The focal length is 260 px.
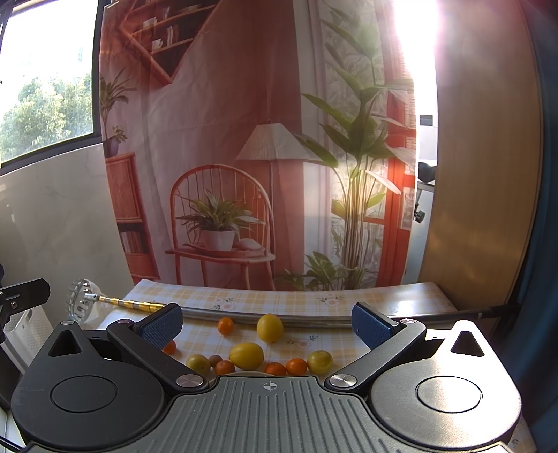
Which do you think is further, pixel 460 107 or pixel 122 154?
pixel 122 154

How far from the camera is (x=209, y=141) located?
83.8 cm

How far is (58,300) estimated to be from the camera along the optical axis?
1134 millimetres

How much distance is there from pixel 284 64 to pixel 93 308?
0.984 m

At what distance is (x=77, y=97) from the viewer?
104.8 centimetres

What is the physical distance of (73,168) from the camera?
40.55 inches

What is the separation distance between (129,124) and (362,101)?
0.866 m

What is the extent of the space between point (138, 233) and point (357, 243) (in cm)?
90.1

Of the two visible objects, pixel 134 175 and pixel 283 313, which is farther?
pixel 134 175

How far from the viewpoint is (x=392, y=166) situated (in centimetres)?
75.1

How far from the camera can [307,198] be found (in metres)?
0.861

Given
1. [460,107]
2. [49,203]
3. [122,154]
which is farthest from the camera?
[49,203]

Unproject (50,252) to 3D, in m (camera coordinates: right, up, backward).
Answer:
(-1.187, -0.050, -1.061)

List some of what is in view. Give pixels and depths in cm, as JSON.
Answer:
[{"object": "bigger lemon", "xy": [246, 356], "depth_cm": 43.7}, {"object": "long metal rod", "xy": [242, 317], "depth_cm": 56.9}, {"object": "printed room backdrop", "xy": [243, 156], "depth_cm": 83.9}, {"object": "yellow checked tablecloth", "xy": [307, 299], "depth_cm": 66.3}, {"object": "small orange", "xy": [225, 325], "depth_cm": 54.2}]

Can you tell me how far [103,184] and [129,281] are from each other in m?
0.574

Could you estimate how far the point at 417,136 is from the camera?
0.690 meters

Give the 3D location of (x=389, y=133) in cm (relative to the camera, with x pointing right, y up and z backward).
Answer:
(38.8, 34.8, -71.0)

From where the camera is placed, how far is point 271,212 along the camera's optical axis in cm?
91.0
